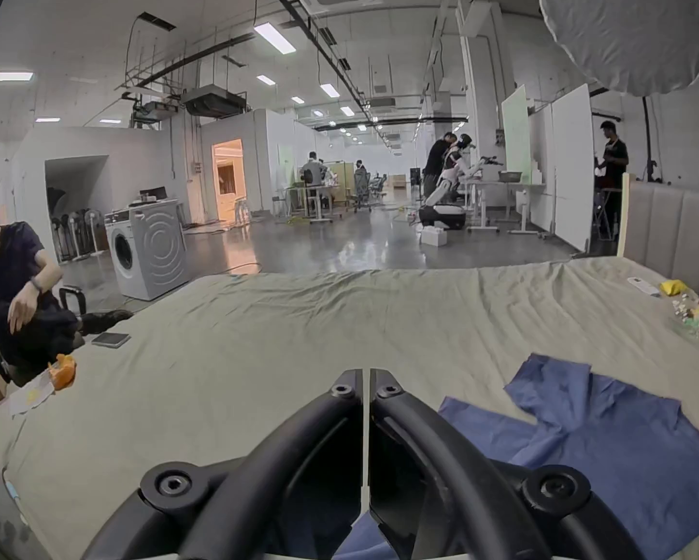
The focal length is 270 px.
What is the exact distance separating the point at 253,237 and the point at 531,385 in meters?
5.022

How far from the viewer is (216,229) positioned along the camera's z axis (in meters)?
5.827

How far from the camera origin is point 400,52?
554.7cm

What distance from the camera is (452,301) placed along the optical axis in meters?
0.741

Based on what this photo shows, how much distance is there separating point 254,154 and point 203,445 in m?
7.429

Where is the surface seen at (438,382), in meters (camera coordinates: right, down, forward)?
(0.154, 0.184, 0.452)

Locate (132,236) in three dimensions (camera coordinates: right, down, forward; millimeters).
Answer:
(-1829, -312, 1837)

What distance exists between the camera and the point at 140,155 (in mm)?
5299

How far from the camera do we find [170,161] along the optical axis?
236.96 inches

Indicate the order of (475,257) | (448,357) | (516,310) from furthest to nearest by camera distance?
(475,257) > (516,310) > (448,357)

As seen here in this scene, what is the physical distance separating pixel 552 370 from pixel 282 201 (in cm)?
700.4

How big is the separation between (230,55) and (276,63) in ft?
4.143

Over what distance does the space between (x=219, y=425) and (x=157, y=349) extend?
0.360 metres

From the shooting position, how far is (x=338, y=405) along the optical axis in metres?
0.087

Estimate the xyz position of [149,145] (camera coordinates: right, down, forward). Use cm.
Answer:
(-544.7, -340.4, 551.7)

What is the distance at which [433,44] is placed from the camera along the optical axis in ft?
15.767

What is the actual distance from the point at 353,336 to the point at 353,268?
2170 mm

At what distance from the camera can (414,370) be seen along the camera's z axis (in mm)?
495

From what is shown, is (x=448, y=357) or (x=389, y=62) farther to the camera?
(x=389, y=62)

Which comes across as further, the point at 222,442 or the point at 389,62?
the point at 389,62

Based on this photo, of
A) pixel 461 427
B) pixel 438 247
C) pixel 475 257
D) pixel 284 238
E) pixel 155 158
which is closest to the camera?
pixel 461 427

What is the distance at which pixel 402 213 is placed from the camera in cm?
555.1

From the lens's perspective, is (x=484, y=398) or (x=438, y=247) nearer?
(x=484, y=398)
